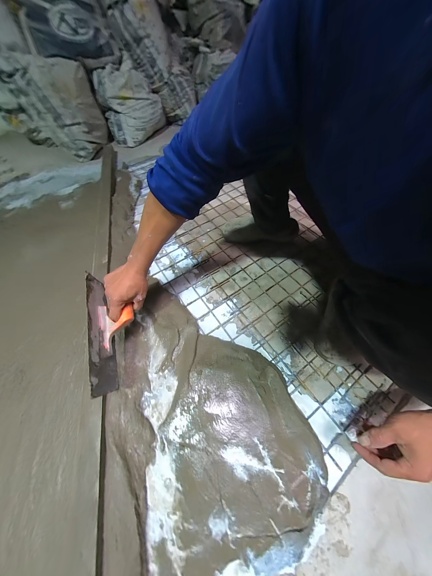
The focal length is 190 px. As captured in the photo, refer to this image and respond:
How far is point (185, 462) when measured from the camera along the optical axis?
379 millimetres

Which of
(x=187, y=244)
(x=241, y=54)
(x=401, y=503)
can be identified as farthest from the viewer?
(x=187, y=244)

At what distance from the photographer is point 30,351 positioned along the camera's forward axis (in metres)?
0.503

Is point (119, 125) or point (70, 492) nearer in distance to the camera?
point (70, 492)

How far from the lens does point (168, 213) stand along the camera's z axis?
0.324 meters

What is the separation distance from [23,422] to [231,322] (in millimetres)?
542

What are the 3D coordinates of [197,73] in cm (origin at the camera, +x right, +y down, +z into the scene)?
(-11.8, -138.2, 120.3)

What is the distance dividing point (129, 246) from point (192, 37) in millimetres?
1482

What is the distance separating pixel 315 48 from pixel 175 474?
0.615 m

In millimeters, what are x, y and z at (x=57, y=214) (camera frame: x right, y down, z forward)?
(-707, -326, 832)

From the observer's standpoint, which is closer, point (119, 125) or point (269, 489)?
point (269, 489)

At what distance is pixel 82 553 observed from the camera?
29.8cm

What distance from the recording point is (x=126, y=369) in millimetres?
454

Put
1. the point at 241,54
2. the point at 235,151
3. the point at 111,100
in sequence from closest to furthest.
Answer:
1. the point at 241,54
2. the point at 235,151
3. the point at 111,100

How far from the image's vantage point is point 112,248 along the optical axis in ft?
2.117

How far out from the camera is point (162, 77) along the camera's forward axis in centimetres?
110.7

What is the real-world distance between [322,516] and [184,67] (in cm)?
210.4

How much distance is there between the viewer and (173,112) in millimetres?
1251

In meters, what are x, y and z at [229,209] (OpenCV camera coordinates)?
(0.061, -0.341, 0.813)

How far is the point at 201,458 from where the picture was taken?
380mm

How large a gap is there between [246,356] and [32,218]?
1.047 m

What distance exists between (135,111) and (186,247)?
1.019 metres
